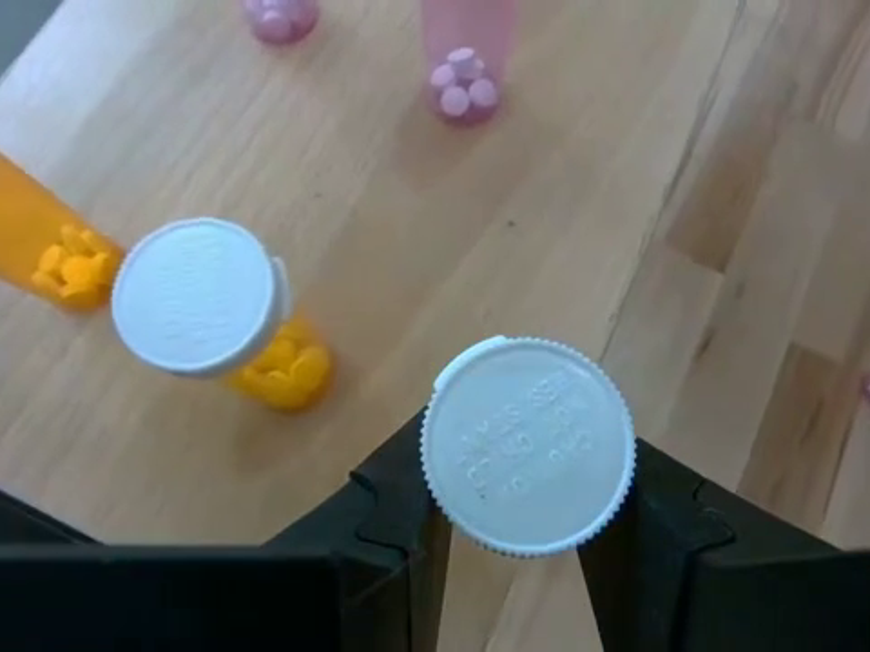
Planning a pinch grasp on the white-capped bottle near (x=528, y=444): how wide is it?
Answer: 0.026 m.
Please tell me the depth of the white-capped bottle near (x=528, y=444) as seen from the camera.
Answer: 0.071 m.
